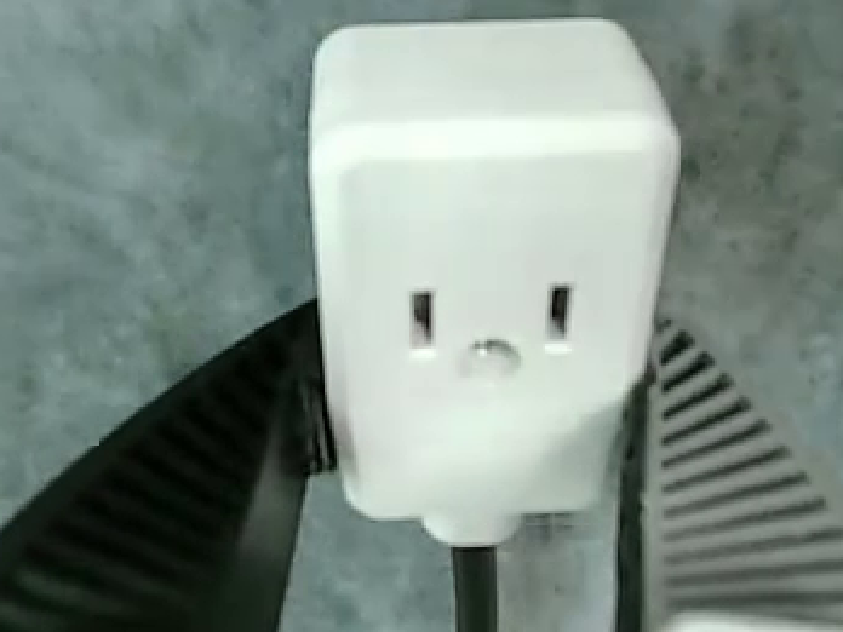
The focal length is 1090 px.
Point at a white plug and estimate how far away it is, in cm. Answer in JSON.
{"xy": [492, 156], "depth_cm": 9.0}
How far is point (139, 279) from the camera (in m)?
0.13
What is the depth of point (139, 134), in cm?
11.8
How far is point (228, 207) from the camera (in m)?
0.12
